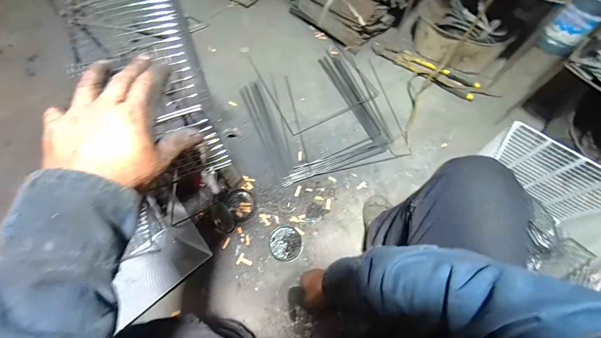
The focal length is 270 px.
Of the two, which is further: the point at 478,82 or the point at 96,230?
the point at 478,82

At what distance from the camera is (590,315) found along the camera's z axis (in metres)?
0.212

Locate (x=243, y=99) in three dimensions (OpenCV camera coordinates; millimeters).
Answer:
(-216, -263, 1026)

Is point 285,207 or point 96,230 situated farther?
point 285,207

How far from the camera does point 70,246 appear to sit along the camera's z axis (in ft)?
0.572

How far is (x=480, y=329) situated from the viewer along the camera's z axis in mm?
262

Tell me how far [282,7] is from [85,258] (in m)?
1.214

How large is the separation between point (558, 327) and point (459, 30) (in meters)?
0.921

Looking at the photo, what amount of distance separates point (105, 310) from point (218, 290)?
0.631m

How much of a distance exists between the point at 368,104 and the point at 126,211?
35.75 inches

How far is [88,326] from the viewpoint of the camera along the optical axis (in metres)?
0.176

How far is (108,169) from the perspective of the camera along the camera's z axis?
0.209 metres

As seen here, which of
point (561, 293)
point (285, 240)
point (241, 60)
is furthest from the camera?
point (241, 60)

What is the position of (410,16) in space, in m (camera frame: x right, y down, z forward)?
(0.419, -0.580, 1.033)

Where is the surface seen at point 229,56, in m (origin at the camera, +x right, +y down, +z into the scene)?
(-0.288, -0.455, 1.099)

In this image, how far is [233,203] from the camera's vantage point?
0.844 meters

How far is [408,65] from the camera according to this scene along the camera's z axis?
1.030 metres

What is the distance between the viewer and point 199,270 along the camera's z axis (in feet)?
2.557

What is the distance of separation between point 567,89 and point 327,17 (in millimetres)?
794

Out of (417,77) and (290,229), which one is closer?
(290,229)

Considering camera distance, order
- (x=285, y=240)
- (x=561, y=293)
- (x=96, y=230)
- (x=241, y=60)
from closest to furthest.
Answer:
(x=96, y=230), (x=561, y=293), (x=285, y=240), (x=241, y=60)

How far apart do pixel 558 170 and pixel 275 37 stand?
101.4 centimetres

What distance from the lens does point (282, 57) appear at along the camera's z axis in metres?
1.079
